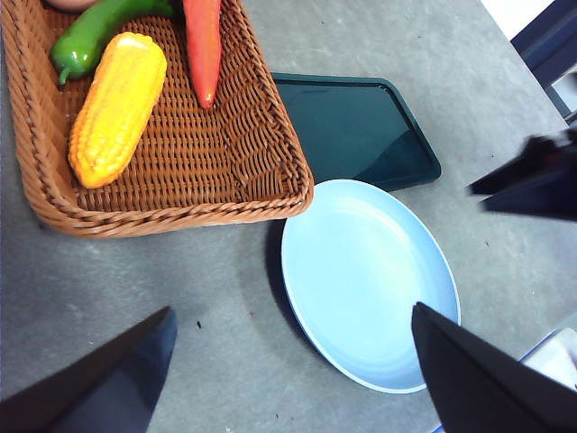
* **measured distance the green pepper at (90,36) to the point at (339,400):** 34.5 cm
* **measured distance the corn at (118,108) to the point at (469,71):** 67.9 cm
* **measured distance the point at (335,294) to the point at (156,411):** 17.3 cm
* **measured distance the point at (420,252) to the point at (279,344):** 19.6 cm
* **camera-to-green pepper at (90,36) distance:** 31.9 cm
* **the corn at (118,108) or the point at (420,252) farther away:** the point at (420,252)
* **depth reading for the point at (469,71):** 76.0 cm
